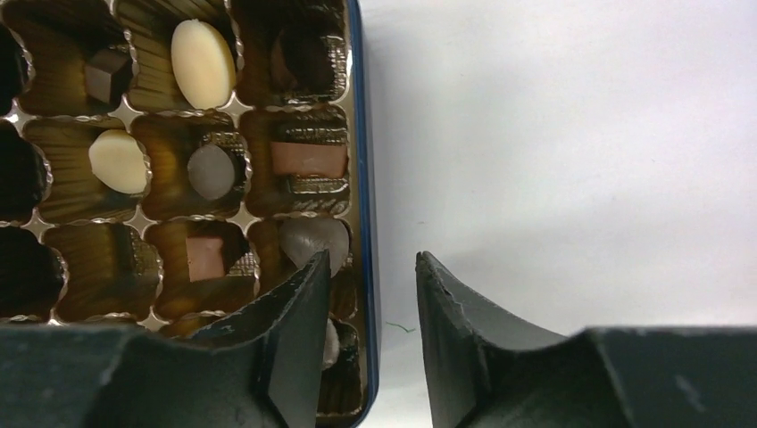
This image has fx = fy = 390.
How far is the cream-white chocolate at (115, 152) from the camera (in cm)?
17.7
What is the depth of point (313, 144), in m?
0.18
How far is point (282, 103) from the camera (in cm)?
16.6
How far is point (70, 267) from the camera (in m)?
0.17
